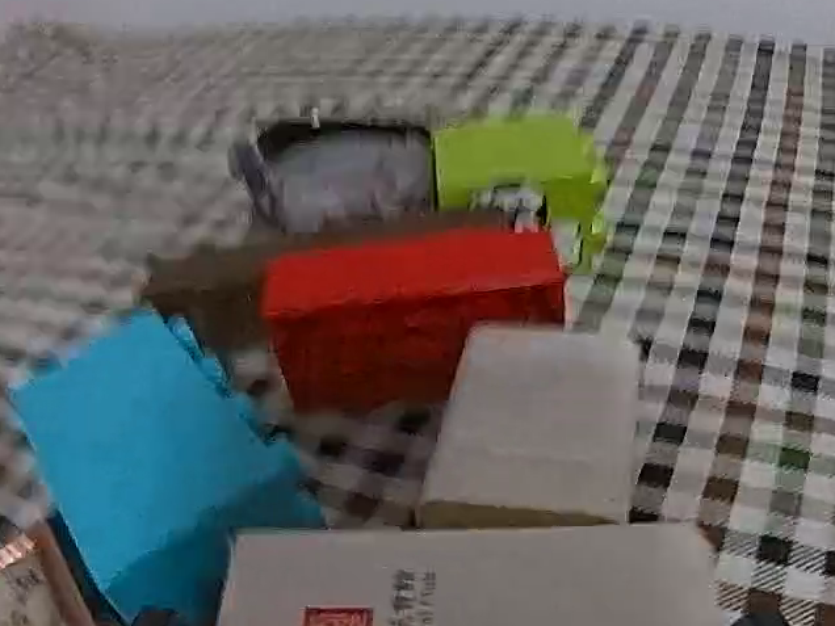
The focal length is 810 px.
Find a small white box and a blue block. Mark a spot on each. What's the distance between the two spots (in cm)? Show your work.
Small white box: pixel (531, 429), depth ≈ 14.4 cm
Blue block: pixel (151, 462), depth ≈ 13.6 cm
Gap across the image ≈ 6.7 cm
Depth gap = 14.4 - 13.6 = 0.8 cm
Total distance = √(gap across the image² + depth gap²) = √(6.7² + 0.8²) = 6.7 cm
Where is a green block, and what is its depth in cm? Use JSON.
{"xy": [513, 167], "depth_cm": 18.9}
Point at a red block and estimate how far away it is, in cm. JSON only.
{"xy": [414, 313], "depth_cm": 16.3}
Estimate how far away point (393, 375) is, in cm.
17.4
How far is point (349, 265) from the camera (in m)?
0.17
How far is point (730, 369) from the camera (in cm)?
17.7
